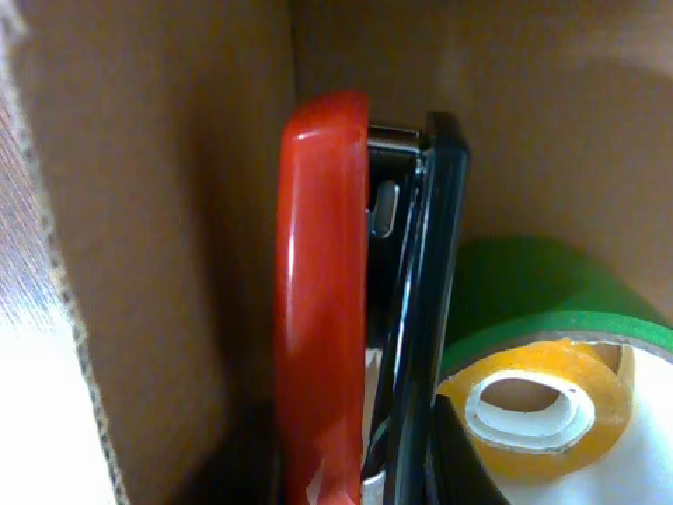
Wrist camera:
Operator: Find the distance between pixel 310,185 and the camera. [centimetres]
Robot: 6.2 cm
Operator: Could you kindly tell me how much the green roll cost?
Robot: I'm sorry, but the photo can't tell me its price.
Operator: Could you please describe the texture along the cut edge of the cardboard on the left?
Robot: The cut edge looks rough and ridged, with a wavy corrugated texture.
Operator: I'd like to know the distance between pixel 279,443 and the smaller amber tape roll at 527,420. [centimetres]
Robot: 10.9 cm
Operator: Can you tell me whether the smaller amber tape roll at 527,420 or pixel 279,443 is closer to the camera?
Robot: Pixel 279,443
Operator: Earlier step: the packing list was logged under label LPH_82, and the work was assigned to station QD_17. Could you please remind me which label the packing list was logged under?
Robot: Label LPH_82.
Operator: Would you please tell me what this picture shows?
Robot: A red and black handheld object, which looks like a stapler, is held upright over a cardboard box that also contains a green roll of tape with a smaller yellow-orange roll inside it.
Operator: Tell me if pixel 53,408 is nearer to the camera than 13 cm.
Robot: No
